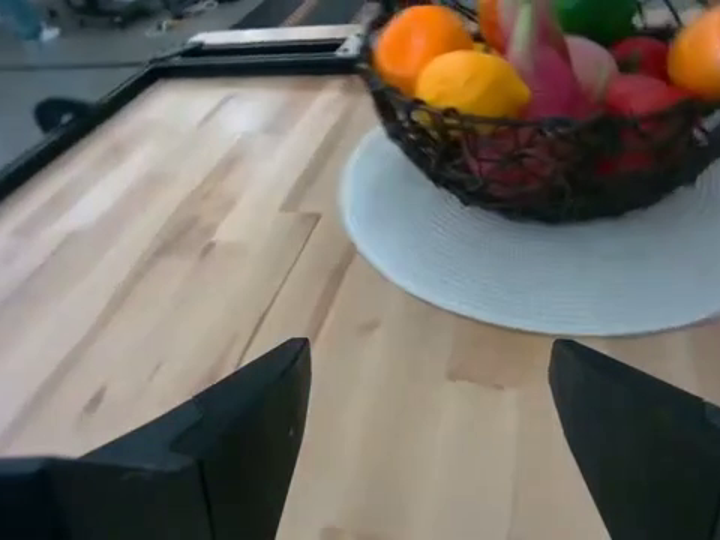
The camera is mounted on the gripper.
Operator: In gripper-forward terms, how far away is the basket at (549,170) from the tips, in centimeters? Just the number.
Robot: 21
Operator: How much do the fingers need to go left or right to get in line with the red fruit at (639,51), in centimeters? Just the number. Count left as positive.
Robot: -18
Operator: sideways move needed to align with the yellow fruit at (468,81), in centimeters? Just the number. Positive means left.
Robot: -4
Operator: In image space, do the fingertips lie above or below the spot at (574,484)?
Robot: above
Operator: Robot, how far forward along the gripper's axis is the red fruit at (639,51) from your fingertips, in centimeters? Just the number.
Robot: 31
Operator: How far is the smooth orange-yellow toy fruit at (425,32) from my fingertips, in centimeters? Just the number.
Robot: 28
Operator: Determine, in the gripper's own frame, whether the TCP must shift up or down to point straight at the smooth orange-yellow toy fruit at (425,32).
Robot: up
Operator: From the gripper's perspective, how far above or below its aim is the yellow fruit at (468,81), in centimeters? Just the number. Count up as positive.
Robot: +7
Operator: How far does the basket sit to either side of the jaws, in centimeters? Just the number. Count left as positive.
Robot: -9
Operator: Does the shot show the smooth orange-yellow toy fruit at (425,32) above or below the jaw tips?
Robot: above
